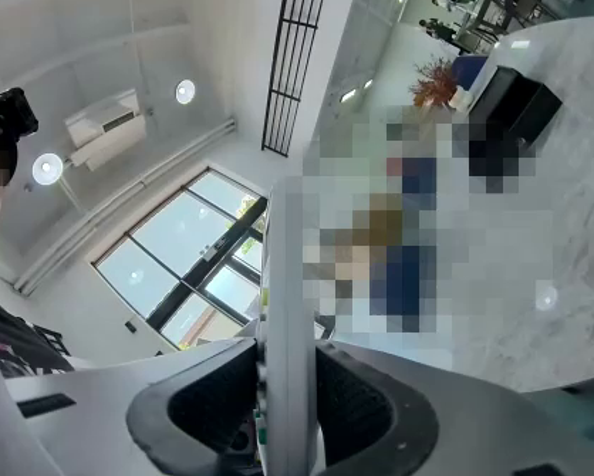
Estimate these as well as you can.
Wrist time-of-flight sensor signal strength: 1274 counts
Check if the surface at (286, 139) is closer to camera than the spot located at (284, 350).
No
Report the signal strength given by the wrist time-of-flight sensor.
The wrist time-of-flight sensor's signal strength is 1274 counts.
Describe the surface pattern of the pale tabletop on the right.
It has a mottled, marble-like pattern in white and grey.
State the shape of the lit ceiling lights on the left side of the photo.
Round
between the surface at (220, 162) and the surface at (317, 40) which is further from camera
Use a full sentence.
Seen from the camera, of the surface at (220, 162) and the surface at (317, 40) the further one is the surface at (220, 162).
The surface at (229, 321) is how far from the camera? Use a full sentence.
The camera is separated from the surface at (229, 321) by 3.25 meters.
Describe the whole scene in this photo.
The view is a tilted look at a bright indoor room with white walls, ceiling lights and a large dark-framed window. A pale tabletop with a black object on it is on the right, next to a heavily pixelated area. Dark gripper parts and a long upright pale object fill the bottom and middle.
